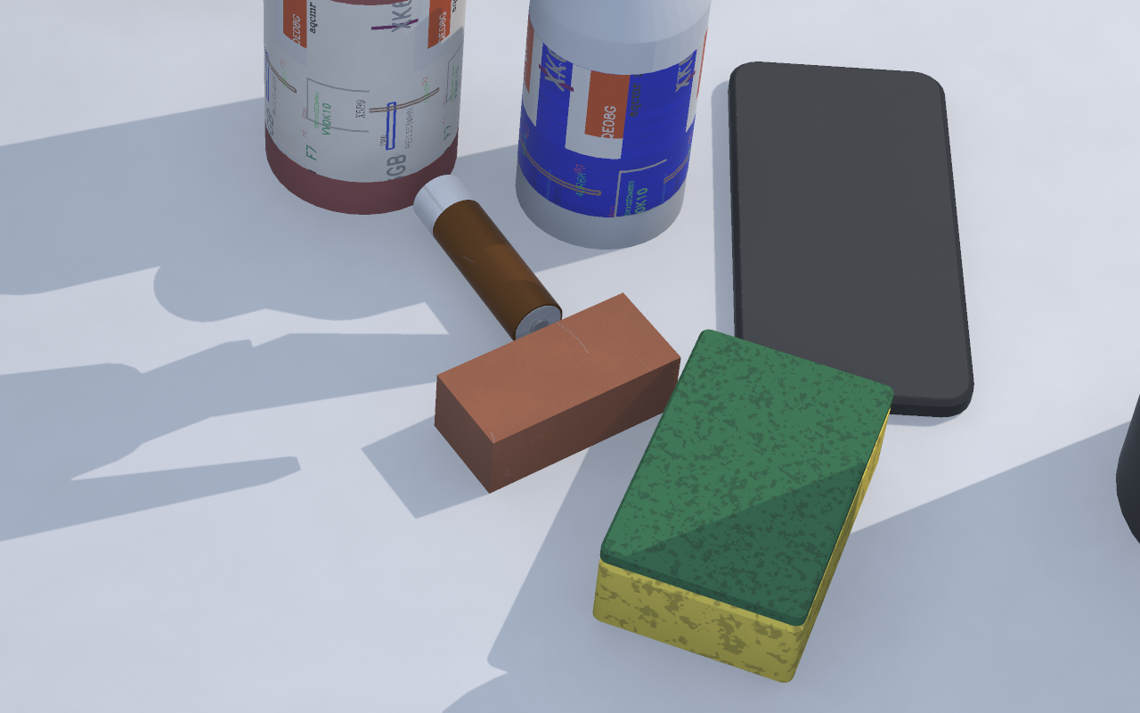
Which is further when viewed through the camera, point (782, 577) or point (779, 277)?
point (779, 277)

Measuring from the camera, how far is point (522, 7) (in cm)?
102.5

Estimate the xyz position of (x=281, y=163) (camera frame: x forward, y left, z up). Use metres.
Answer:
(0.951, 0.095, 0.063)

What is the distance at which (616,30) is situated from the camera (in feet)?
2.888

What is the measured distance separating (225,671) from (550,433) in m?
0.123

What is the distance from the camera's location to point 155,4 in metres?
1.013

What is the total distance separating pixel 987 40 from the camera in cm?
103.1

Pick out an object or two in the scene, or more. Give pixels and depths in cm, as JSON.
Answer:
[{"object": "phone", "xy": [850, 227], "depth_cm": 95.1}, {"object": "sponge", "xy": [742, 505], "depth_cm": 83.5}]

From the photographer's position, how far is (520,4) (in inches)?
40.42

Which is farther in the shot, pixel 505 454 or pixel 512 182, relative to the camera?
pixel 512 182

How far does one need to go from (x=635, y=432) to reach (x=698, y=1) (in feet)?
0.441

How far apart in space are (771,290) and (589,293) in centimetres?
5.9

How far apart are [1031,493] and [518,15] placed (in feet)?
0.865

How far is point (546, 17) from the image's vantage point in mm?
890

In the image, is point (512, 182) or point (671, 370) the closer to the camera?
point (671, 370)

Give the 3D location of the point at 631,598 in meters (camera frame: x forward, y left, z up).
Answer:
(0.830, -0.018, -0.069)

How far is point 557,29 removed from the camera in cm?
88.8

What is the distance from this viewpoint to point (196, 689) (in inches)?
32.27
